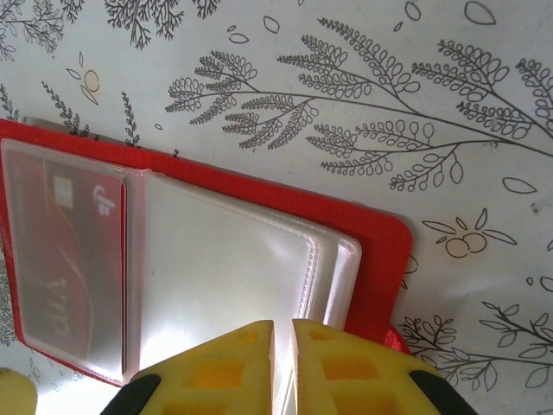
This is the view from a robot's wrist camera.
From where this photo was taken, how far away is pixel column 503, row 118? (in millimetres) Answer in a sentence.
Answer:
Pixel column 503, row 118 lies at roughly 71 millimetres from the camera.
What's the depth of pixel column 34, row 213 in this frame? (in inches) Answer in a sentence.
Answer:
Pixel column 34, row 213 lies at roughly 5.1 inches from the camera.
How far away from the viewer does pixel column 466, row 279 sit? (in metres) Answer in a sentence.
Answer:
Seen from the camera, pixel column 466, row 279 lies at a depth of 0.081 metres.
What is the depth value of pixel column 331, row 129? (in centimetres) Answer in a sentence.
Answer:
From the lens, pixel column 331, row 129 is about 8.7 centimetres away.
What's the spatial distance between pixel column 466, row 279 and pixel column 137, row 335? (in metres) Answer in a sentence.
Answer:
The Euclidean distance from pixel column 466, row 279 to pixel column 137, row 335 measures 0.116 metres.
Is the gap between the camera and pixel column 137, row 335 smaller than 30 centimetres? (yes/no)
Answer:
yes
